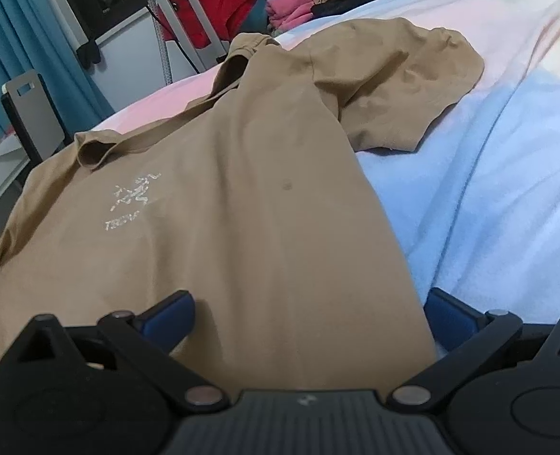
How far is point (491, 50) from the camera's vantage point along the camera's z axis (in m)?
0.24

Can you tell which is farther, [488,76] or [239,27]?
[239,27]

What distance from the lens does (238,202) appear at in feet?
0.66

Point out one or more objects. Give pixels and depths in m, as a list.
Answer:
- bed (542, 160): 0.143 m
- tan shirt (231, 218): 0.194 m

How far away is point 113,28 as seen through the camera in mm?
1307

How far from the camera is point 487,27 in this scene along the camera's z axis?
266 mm

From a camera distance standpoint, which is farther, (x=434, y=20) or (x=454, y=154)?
(x=434, y=20)

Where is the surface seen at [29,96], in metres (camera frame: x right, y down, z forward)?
(-0.950, -0.469, 1.026)

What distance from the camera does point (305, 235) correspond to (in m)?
0.16

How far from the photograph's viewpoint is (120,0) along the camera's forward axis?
4.356ft

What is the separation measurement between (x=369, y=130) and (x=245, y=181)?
3.24 inches

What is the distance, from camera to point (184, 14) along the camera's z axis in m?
1.00

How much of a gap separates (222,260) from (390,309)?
0.09 metres

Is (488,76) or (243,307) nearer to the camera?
(243,307)

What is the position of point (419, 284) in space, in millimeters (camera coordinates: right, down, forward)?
(55, 23, 133)

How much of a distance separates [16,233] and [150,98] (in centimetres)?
26.4

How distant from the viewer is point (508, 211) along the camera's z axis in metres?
0.13

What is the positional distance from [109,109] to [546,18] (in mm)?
1702
